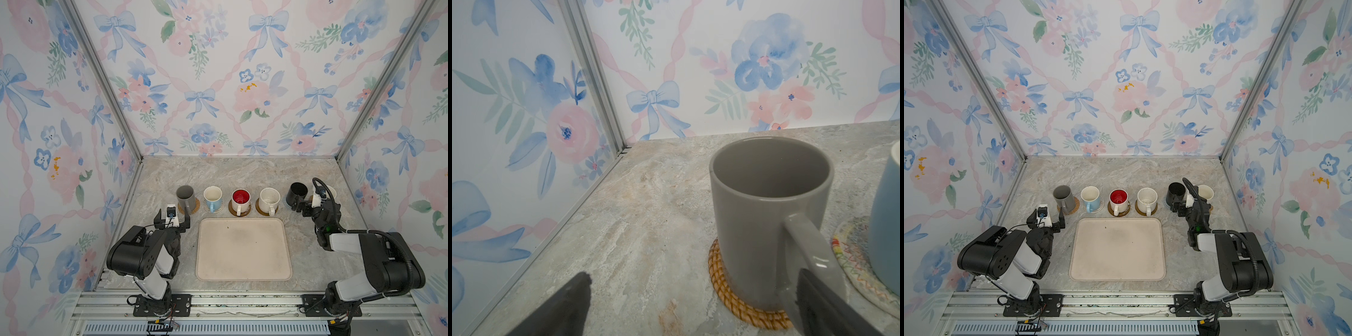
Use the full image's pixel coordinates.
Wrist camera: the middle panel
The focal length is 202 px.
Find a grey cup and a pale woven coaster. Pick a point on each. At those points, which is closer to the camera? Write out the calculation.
Grey cup: at (768, 206), depth: about 11.2 cm
Pale woven coaster: at (855, 262), depth: about 19.2 cm
Comparison: 11.2 < 19.2
Closer: grey cup
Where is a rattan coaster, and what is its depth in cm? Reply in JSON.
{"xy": [731, 303], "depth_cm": 18.0}
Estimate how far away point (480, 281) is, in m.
0.27
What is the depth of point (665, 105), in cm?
52.2
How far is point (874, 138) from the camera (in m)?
0.37
